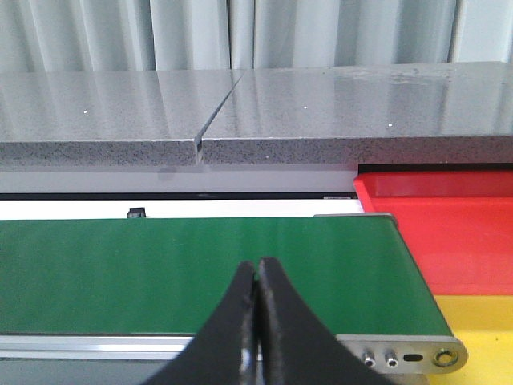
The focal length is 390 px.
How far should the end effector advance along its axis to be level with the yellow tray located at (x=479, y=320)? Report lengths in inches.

6.9 inches

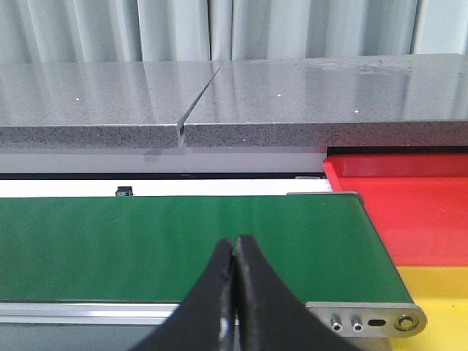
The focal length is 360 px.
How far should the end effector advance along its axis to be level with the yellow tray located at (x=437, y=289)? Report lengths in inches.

6.9 inches

